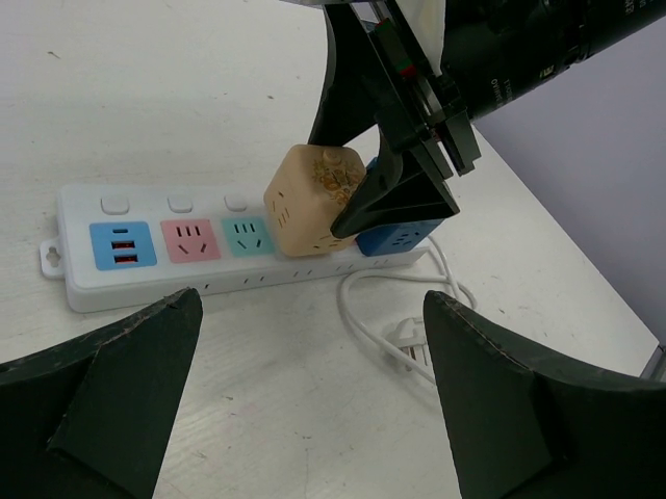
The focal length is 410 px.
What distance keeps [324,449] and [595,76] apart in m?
0.650

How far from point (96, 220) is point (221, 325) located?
0.104 meters

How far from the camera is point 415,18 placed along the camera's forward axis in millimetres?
155

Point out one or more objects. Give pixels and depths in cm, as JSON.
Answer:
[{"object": "power strip", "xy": [146, 286], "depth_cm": 24.3}, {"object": "tan cube plug", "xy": [311, 203], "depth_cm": 25.0}]

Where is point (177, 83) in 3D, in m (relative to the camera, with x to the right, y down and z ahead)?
(-0.146, -0.168, 0.402)

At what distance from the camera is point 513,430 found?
0.077 m

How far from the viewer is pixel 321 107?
0.253 m

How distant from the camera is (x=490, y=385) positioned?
88 mm

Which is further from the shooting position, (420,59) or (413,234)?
(413,234)

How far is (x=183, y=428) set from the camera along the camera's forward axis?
23.6 cm

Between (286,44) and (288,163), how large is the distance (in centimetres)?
36.2

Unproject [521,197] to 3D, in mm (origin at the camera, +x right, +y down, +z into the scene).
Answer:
(303, -87, 625)

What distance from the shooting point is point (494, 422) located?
0.086 metres

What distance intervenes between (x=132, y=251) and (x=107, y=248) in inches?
0.54

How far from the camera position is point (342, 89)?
0.788ft

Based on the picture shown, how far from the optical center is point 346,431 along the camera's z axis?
0.282 meters

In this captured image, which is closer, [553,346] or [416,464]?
[416,464]

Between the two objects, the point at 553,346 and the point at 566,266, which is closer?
the point at 553,346
